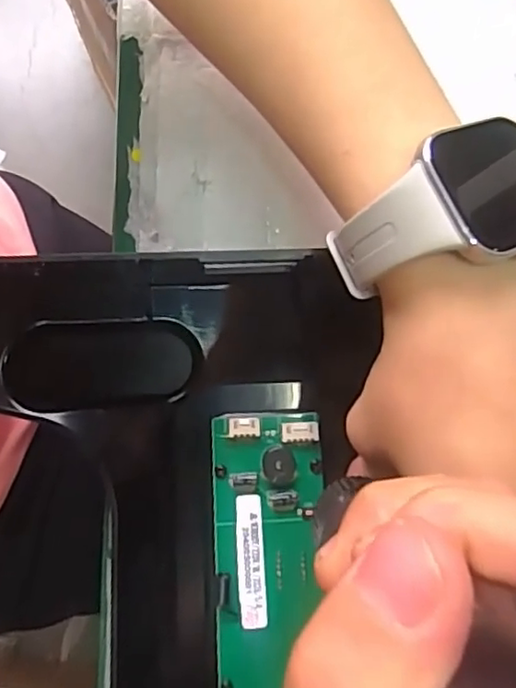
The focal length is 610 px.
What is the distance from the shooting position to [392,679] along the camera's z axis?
0.318ft

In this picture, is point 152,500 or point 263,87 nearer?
point 263,87

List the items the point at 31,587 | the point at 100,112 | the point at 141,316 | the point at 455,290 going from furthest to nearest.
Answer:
the point at 100,112 → the point at 31,587 → the point at 141,316 → the point at 455,290

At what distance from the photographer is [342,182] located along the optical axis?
0.190m

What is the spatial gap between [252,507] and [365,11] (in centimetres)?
19.9

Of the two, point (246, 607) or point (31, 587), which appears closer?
point (246, 607)

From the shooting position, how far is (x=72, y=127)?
1.040 m

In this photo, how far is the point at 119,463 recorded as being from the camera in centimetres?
26.1

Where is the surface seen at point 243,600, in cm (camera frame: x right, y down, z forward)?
(-0.6, 9.9, 26.9)

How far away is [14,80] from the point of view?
1067 mm

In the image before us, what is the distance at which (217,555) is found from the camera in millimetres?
270

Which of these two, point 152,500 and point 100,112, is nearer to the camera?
point 152,500

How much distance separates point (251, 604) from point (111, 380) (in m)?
0.107

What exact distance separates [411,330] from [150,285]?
120 millimetres

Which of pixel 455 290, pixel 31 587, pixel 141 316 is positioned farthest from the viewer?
pixel 31 587

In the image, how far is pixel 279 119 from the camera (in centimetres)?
19.7

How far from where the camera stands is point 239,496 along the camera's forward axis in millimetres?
271

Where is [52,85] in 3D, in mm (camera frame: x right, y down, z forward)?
(-380, -482, 1048)

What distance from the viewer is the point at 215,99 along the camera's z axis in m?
0.281

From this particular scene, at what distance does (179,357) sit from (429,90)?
156mm

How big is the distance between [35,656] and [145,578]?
0.893m

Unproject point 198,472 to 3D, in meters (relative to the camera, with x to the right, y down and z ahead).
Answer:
(-0.025, 0.050, 0.270)
